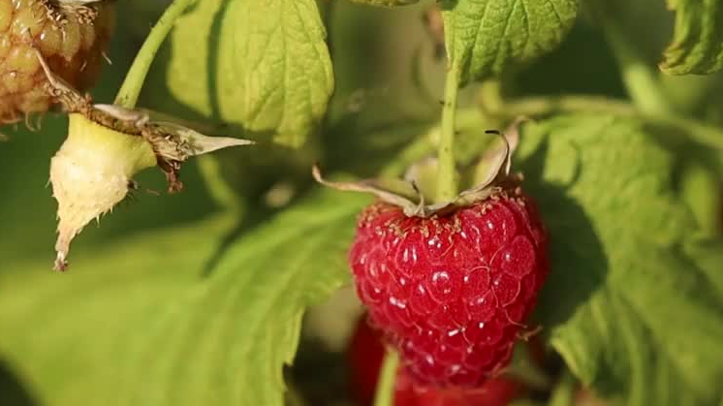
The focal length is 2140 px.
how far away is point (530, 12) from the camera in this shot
7.6 inches
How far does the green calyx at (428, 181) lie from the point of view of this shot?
8.4 inches
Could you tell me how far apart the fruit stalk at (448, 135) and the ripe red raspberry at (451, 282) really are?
0.6 inches
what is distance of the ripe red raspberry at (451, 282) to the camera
8.0 inches
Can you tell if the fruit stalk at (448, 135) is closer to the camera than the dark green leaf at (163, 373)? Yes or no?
Yes
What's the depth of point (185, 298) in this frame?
9.5 inches
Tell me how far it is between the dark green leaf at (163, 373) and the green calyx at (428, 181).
1.9 inches
